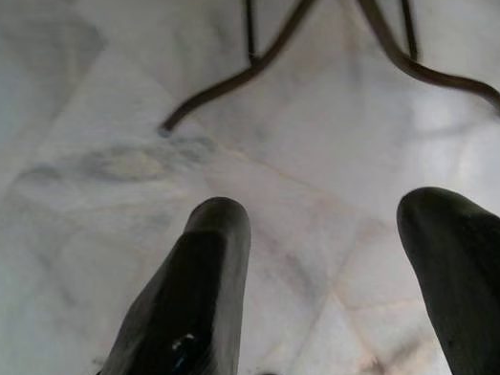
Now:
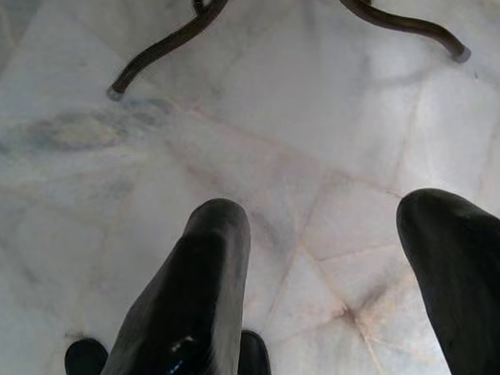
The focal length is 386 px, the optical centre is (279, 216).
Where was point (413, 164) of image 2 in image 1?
hidden
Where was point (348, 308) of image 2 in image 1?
[378, 362]
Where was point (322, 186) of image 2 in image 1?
[358, 233]
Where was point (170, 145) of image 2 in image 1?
[212, 183]
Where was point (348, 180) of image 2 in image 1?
[385, 229]
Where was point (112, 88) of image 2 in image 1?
[162, 125]
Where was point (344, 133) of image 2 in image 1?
[384, 182]
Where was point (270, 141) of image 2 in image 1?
[309, 185]
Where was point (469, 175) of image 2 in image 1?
out of view
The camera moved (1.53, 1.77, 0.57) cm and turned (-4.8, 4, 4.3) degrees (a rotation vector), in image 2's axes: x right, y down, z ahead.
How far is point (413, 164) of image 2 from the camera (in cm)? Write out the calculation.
Match in image 1: hidden, so can't triangulate
Estimated depth ~ 66.2 cm
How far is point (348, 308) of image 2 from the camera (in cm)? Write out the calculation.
Match in image 1: (378, 362)
Lens distortion: small
Corrected for the turn = (378, 362) rotated by (4.8, -4, -4.3) degrees = (357, 318)
Parallax in y = 318 - 308 = 10 px
Pixels from centre = 318 - 216 = 102 px
Depth = (focal length * move down - pixels from centre * move ahead) / parallax = (386 * 1.77 - 102 * 0.57) / 10 = (683.22 - 58.14) / 10 = 625.08 / 10 = 62.5 cm
